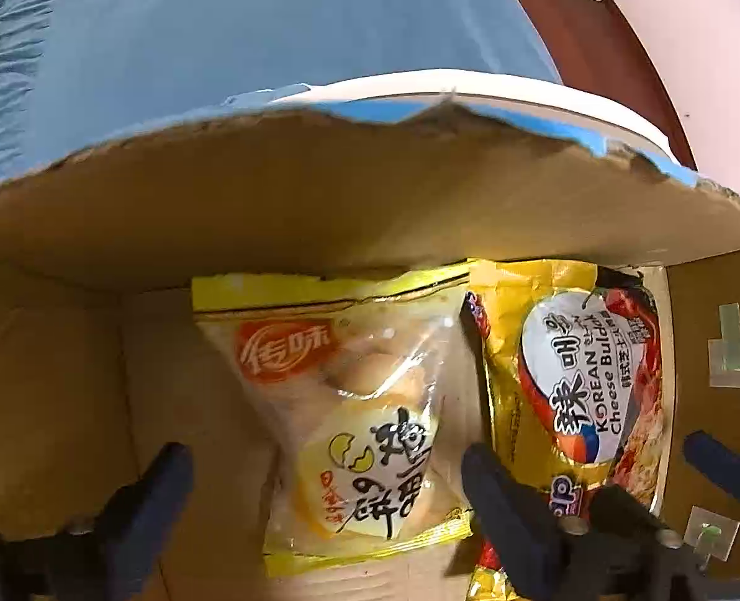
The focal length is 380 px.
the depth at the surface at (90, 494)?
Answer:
97 millimeters
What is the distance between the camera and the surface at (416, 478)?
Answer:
124 millimeters
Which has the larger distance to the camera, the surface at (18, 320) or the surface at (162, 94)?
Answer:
the surface at (162, 94)
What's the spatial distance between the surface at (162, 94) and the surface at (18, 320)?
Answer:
602 millimeters
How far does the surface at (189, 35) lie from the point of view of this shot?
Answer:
507 millimeters
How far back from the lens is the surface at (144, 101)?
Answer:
497 millimeters
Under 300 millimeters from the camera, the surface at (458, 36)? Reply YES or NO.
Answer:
NO
